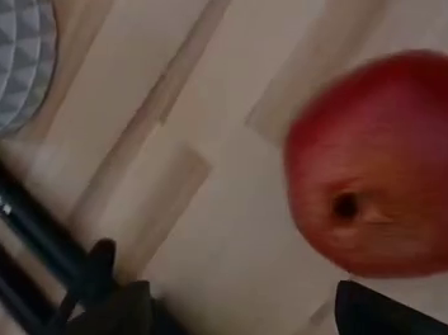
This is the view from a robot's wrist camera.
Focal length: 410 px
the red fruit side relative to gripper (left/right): Right.
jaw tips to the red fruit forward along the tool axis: 0.045 m.
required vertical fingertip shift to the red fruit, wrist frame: Up 0.033 m.
